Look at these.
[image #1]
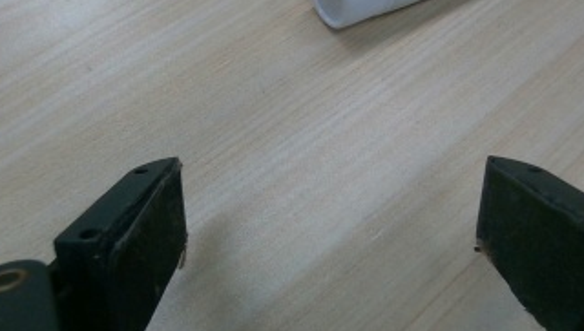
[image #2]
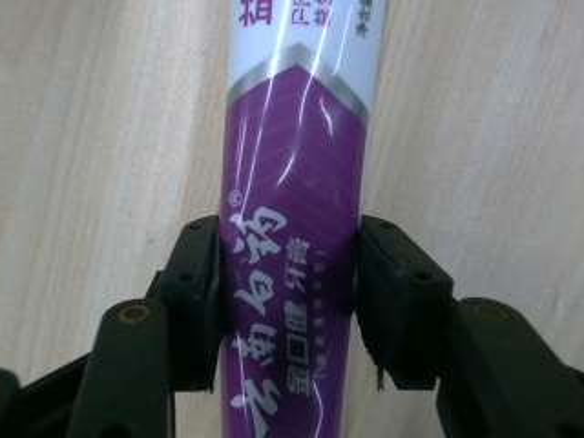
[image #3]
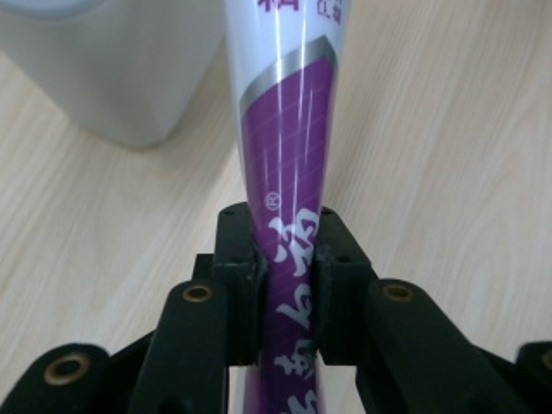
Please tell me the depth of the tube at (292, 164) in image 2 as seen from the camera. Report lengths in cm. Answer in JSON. {"answer_cm": 7.7}
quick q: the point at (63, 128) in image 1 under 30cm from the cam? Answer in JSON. {"answer": true}
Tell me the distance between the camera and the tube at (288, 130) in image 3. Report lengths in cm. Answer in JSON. {"answer_cm": 7.7}
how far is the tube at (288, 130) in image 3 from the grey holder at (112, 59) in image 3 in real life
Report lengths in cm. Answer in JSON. {"answer_cm": 8.8}
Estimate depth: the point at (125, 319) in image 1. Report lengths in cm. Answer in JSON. {"answer_cm": 6.8}
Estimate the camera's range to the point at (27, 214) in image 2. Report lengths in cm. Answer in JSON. {"answer_cm": 11.0}
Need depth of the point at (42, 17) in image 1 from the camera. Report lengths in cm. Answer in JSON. {"answer_cm": 15.0}
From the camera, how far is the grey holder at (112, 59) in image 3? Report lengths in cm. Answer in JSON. {"answer_cm": 12.8}
